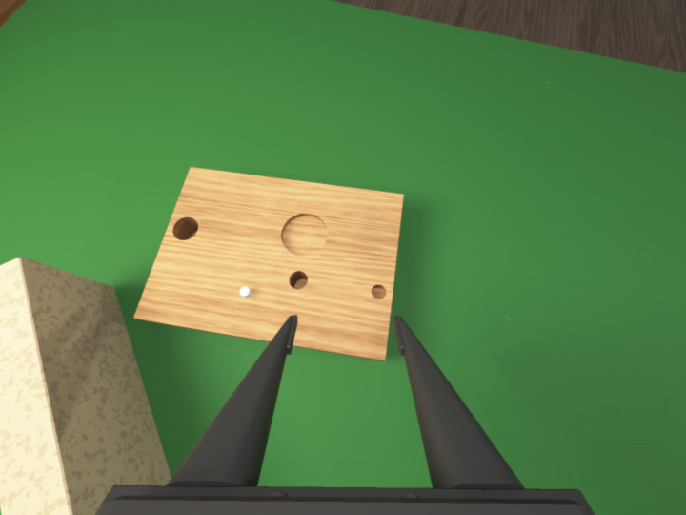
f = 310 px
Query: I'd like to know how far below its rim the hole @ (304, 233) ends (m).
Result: Approx. 0.006m
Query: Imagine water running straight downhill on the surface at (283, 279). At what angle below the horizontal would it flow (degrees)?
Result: Approx. 0°
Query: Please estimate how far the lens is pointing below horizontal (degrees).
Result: Approx. 71°
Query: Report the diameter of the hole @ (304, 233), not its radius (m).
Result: Approx. 0.039m
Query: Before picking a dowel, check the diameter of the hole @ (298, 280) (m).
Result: Approx. 0.015m
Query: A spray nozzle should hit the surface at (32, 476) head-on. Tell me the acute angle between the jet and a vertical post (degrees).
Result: Approx. 0°
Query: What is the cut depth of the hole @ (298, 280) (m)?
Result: Approx. 0.025m
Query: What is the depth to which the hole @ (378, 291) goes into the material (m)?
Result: Approx. 0.010m
